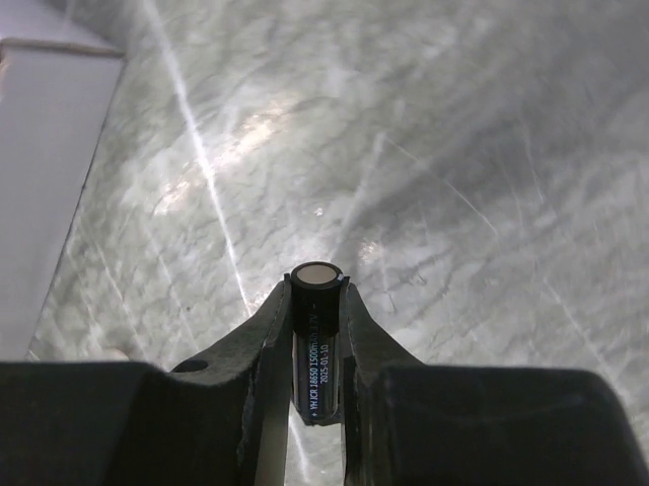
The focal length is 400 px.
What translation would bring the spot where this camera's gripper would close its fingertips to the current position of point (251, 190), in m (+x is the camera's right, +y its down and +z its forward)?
(-0.033, -0.042, 0.040)

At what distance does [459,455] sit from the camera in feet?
0.095

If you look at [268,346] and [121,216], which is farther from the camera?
[121,216]

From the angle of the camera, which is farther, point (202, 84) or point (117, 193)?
point (117, 193)

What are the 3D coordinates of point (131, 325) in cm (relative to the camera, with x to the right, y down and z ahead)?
(-11.7, 4.9, 23.0)

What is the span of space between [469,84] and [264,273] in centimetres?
12.8

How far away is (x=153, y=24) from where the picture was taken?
0.549ft

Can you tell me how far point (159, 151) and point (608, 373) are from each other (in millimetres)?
247

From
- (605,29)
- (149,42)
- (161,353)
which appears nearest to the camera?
(605,29)

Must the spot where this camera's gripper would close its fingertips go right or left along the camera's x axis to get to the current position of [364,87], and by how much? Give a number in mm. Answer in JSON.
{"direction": "right", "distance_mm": 19}

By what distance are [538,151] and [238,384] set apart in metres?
0.160

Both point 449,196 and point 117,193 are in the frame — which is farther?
point 117,193

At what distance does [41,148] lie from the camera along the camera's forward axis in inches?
6.31

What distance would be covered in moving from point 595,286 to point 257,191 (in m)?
0.164

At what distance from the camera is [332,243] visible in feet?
0.634

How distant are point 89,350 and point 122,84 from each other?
0.529 feet

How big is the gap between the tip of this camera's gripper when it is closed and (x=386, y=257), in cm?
5.4

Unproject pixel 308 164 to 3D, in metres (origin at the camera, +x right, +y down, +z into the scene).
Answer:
(-0.011, -0.035, 0.180)

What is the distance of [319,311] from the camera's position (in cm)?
13.7

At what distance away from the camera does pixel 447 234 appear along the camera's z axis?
18.3 cm

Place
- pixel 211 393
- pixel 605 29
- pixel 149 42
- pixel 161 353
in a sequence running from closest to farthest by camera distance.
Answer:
pixel 211 393, pixel 605 29, pixel 149 42, pixel 161 353

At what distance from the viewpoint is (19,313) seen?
218 mm

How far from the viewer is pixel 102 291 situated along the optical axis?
224 millimetres

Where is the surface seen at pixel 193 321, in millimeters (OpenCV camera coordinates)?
(-78, 45, 222)

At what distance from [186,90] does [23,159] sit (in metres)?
0.069

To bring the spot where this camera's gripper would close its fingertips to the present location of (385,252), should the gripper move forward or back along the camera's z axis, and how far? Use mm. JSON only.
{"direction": "forward", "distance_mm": 42}

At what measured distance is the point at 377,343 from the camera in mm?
87
